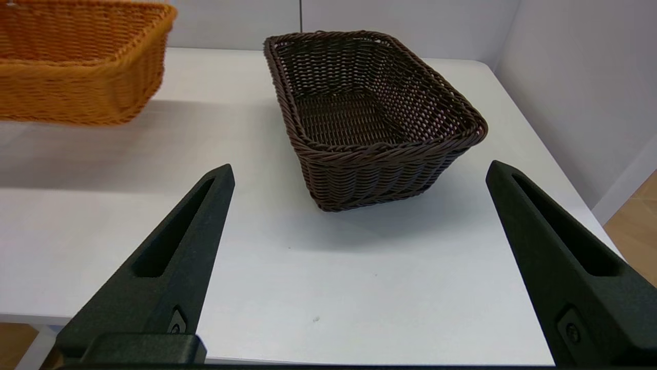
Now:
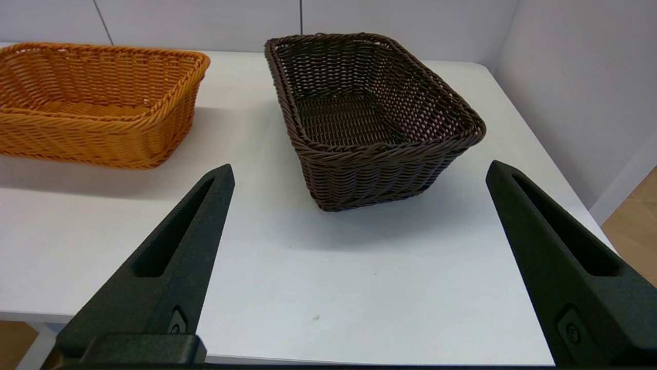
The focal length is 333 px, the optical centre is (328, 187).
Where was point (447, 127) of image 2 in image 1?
[449, 126]
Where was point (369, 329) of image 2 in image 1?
[369, 331]
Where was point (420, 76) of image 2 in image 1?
[421, 74]
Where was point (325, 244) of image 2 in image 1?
[325, 245]
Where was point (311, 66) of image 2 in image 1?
[310, 64]
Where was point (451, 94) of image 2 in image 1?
[453, 93]
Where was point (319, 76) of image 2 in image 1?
[318, 74]
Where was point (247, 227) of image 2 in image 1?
[245, 227]
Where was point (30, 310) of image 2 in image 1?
[25, 311]
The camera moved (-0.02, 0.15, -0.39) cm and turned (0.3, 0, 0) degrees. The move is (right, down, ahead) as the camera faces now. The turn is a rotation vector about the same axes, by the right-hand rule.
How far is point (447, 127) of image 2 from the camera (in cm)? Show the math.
Match in image 1: (449, 126)
Lens distortion: small
Without the rotation = (449, 126) rotated by (-0.3, 0, 0) degrees = (449, 128)
Parallax in x = 449 − 447 = 2 px, too small to triangulate
Depth ≈ 35.2 cm
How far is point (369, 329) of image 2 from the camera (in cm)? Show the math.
Match in image 1: (369, 331)
Lens distortion: small
Without the rotation = (369, 331) rotated by (-0.3, 0, 0) degrees = (369, 333)
Parallax in y = 333 − 329 = 4 px, too small to triangulate
Depth ≈ 25.1 cm
